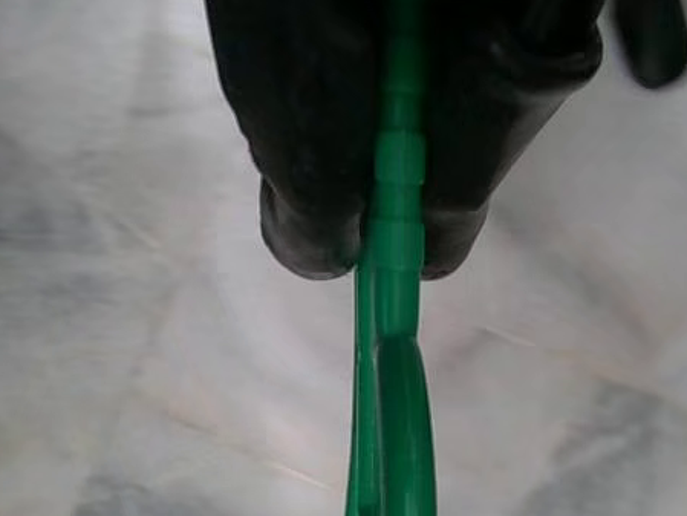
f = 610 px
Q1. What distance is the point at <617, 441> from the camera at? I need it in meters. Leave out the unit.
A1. 0.655

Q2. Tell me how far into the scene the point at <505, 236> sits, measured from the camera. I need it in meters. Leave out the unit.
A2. 0.625

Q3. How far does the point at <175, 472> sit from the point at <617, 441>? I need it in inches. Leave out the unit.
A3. 19.6

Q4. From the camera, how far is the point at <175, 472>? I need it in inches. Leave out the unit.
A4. 26.5

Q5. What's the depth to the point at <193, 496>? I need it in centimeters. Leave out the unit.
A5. 67.5

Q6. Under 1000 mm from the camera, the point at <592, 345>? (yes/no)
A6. Yes.

